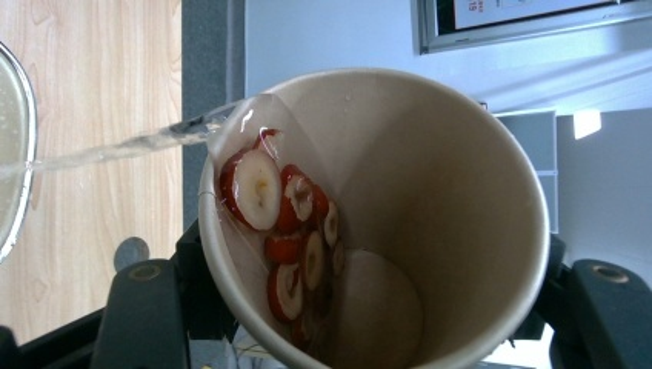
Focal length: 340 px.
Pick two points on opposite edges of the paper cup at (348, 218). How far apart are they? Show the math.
True span ≈ 7.2 cm
Edges: (200, 218), (548, 218)
Apparent span = 548 - 200 = 348 px
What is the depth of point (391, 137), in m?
0.112
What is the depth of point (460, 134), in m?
0.092
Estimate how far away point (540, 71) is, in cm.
129.6
